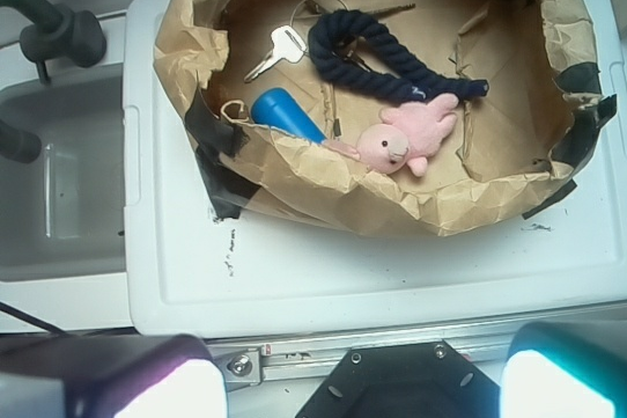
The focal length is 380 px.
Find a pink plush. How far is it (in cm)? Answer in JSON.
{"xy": [410, 136], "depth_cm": 27.3}
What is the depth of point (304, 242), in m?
0.305
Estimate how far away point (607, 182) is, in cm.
30.7
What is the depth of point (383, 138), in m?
0.268
